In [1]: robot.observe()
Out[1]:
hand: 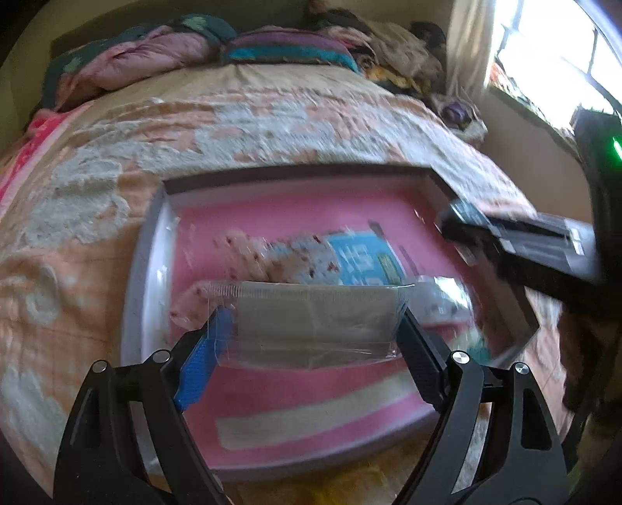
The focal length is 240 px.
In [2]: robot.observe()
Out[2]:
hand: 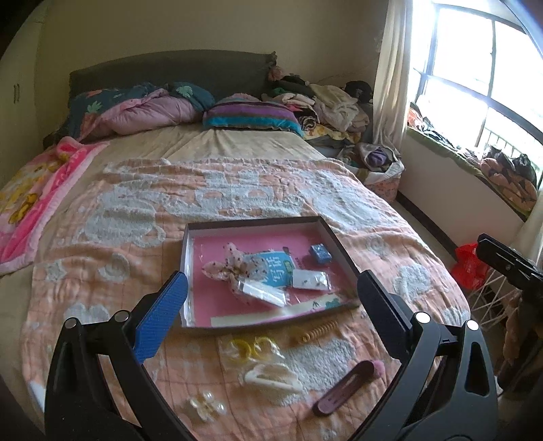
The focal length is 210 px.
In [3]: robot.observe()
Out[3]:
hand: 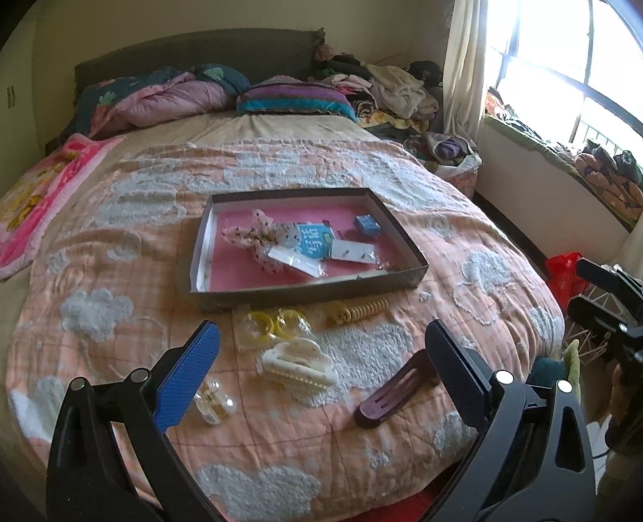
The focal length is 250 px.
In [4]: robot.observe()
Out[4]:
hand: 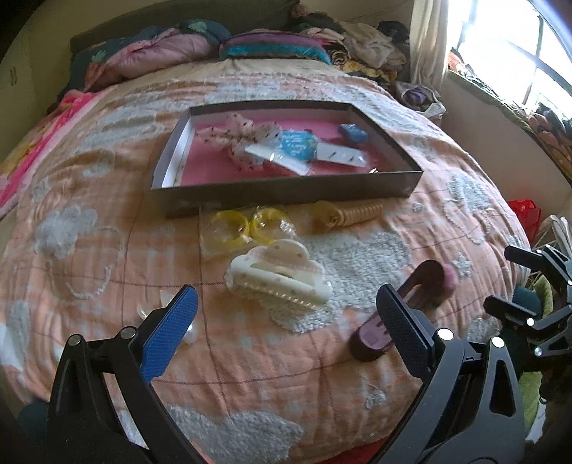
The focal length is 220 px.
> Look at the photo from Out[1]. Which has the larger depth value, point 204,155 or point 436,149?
point 436,149
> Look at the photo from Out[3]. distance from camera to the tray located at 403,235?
around 38.0cm
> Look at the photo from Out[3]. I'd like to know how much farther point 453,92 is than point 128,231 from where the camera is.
around 105.4cm
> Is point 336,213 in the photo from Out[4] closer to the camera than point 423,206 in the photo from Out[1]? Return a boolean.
true
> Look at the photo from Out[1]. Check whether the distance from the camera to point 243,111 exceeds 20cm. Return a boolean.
true
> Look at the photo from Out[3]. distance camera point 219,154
around 61.9cm
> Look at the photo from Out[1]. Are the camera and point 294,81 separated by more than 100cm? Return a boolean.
false
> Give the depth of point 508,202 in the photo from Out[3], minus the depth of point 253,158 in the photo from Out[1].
112.8cm
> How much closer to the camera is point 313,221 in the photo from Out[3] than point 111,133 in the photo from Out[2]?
48.7cm
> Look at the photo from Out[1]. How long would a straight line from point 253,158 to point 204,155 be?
around 6.9cm
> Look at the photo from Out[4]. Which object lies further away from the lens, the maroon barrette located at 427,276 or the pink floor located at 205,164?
the pink floor
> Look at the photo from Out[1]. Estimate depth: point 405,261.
around 20.2cm
